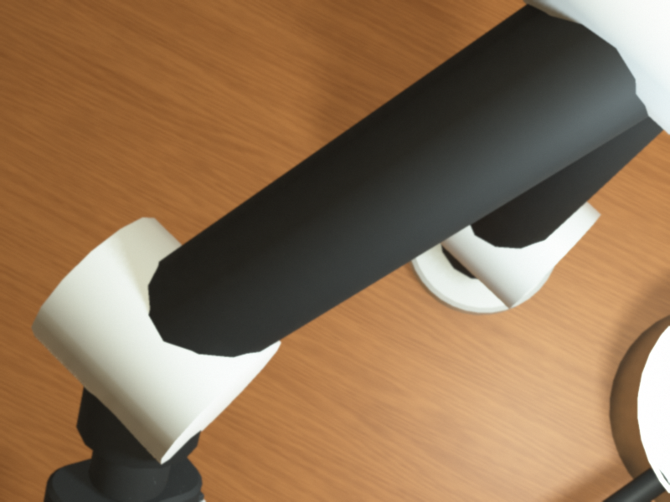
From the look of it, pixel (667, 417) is 1.034 m from the camera.
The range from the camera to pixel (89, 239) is 1.064 m.
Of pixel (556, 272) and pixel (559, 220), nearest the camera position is pixel (559, 220).
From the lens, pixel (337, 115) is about 1.079 m away.
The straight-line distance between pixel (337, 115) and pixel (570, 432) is 0.357 m.
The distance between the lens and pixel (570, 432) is 1.036 m.
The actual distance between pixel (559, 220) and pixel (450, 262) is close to 0.235 m.
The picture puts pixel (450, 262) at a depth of 1.019 m.
